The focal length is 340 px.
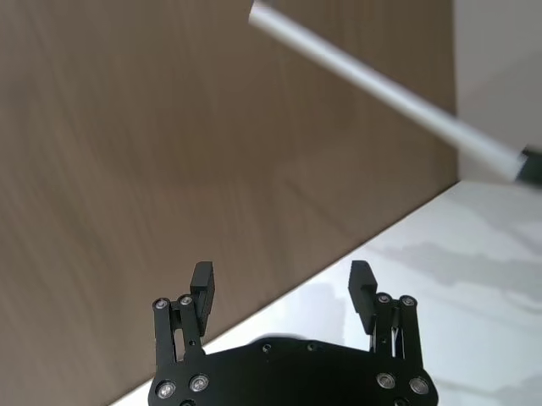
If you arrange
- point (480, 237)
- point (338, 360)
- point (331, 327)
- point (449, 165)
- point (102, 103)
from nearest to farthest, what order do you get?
point (338, 360) → point (102, 103) → point (331, 327) → point (480, 237) → point (449, 165)

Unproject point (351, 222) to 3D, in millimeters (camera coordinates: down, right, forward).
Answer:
(37, 120, 506)

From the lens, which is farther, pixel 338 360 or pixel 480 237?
pixel 480 237

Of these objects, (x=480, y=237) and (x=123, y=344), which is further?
(x=480, y=237)

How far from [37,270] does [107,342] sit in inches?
4.16

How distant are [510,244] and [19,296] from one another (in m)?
0.580

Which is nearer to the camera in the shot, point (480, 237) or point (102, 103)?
point (102, 103)

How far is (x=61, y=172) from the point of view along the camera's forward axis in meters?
0.294

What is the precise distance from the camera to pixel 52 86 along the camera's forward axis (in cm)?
28.0

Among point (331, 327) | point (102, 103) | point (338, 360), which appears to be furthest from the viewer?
point (331, 327)

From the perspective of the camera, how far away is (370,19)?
43.4 centimetres

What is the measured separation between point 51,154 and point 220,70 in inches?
7.13

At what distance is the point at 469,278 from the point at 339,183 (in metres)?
0.204

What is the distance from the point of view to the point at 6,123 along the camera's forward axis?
0.879 feet

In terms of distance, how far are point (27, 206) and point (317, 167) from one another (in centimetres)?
31.9

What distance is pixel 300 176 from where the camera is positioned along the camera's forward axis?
43.5 centimetres

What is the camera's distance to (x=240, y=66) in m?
0.364

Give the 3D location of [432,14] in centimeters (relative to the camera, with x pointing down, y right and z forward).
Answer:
(-27.2, 23.7, 49.0)

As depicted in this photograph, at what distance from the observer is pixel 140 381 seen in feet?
1.226

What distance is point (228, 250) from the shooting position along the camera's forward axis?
402mm

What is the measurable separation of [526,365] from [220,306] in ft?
1.033

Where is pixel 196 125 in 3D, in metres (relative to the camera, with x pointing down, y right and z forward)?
(-0.076, -0.080, 0.351)

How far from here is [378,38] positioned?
1.474ft
